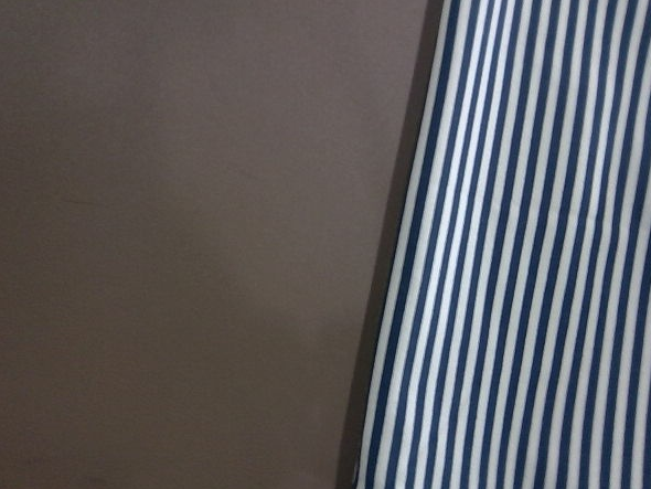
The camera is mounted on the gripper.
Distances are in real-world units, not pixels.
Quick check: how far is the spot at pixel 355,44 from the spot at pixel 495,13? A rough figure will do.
distance from the spot at pixel 355,44 to the spot at pixel 495,13 is roughly 5 cm
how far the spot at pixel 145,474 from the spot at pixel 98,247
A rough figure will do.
The 3D distance between the spot at pixel 145,474 and the spot at pixel 98,247 comes to 7 cm.
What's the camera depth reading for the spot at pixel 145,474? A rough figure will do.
Measured from the camera, the spot at pixel 145,474 is 16 cm away.
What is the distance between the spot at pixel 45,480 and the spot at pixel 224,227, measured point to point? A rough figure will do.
The Euclidean distance from the spot at pixel 45,480 to the spot at pixel 224,227 measures 10 cm.
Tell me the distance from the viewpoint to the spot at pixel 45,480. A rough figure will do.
Relative to the camera, the spot at pixel 45,480 sits at a depth of 16 cm.
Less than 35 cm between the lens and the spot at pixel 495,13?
Yes.
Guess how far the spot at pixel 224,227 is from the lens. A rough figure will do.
Seen from the camera, the spot at pixel 224,227 lies at a depth of 17 cm.
